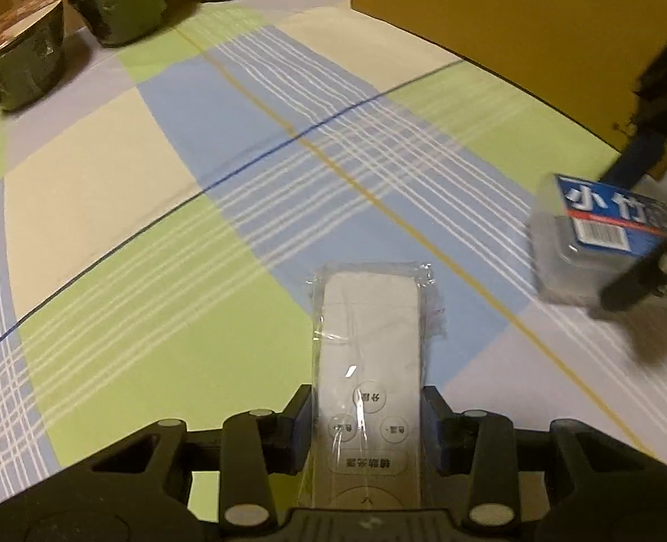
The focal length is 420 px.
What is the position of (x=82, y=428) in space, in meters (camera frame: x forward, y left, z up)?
(0.156, 0.118, -0.071)

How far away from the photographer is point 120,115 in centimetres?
28.9

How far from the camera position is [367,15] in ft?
1.161

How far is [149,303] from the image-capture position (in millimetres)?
191

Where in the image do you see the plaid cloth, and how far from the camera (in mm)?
(182, 217), 220 mm

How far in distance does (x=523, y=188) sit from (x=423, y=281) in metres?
0.091

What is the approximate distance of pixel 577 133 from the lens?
24.6 cm

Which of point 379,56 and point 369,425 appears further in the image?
point 379,56

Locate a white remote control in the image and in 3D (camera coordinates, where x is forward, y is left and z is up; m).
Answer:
[364, 363], at (0.143, -0.011, -0.033)

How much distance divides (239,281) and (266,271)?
14 millimetres

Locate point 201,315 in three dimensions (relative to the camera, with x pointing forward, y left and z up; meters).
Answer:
(0.187, 0.062, -0.020)

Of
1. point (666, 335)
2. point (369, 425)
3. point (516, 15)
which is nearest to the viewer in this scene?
point (369, 425)

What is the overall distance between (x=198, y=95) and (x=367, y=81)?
0.130 m

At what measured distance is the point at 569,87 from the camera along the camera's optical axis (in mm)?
243

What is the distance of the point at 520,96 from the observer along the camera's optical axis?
270 mm

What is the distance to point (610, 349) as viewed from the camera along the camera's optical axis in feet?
0.527

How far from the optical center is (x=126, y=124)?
28.0 centimetres

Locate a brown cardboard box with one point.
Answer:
(519,10)

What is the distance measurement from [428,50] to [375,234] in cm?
20.7
